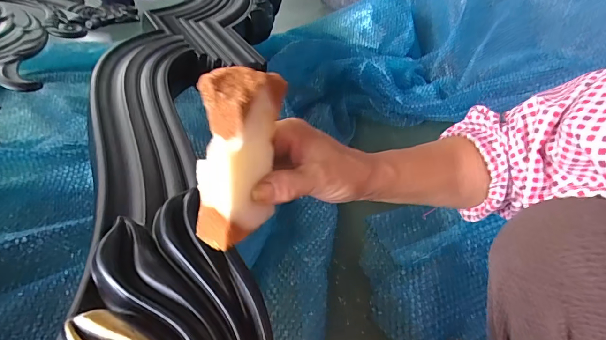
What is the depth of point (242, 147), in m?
0.205
